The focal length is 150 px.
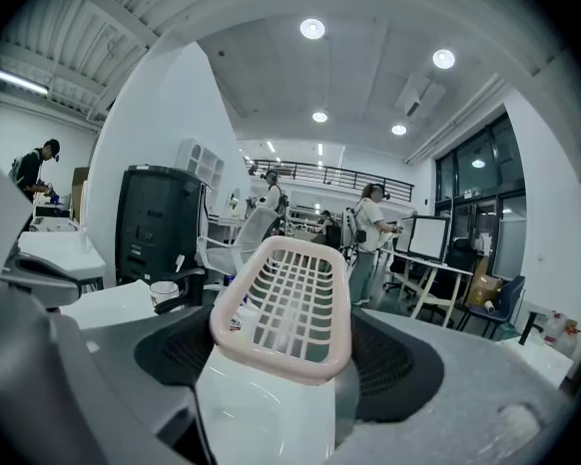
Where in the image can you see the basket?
[286,297]

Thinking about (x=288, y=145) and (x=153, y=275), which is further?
(x=288, y=145)

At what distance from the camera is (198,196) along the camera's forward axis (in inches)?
41.26

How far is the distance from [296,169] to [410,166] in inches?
197.23

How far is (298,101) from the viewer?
14.660 feet

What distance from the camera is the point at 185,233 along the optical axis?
3.172ft

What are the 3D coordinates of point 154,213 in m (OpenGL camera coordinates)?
(-0.893, 0.135, -0.775)

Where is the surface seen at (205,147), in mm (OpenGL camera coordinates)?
(-1414, 1454, -2131)

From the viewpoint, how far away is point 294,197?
6.297m

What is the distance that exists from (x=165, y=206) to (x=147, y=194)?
0.558 feet

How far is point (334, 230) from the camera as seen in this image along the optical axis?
2681mm

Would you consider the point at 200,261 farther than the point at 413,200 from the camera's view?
No

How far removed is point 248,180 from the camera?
432.5 cm

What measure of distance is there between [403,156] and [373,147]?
1448mm

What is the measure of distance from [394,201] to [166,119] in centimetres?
697.5

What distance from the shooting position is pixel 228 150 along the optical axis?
3.017m

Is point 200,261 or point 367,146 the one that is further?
point 367,146

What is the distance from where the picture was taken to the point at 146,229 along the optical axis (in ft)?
2.507
